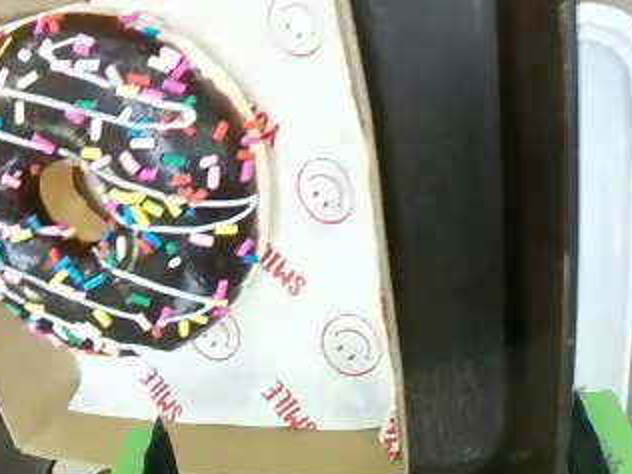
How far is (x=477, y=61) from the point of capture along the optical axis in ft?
0.542

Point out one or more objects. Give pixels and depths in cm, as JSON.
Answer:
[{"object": "donut", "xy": [169, 213], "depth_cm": 16.6}]

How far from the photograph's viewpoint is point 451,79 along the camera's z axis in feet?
0.553

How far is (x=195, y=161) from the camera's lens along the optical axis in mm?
161

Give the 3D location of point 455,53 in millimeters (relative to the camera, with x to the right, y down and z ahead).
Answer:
(33, -44, 166)

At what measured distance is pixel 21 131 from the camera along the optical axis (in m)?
0.166

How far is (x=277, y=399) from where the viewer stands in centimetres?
19.6

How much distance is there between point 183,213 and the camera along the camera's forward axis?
166 mm

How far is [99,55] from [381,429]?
0.408 ft

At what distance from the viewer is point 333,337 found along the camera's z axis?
191 mm

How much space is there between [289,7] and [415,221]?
6.3cm

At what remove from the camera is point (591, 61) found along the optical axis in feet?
1.162

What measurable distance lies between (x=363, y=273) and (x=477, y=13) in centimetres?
7.0

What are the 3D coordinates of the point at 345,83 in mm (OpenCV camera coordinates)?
(7, -36, 165)

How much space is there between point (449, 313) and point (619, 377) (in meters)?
0.272
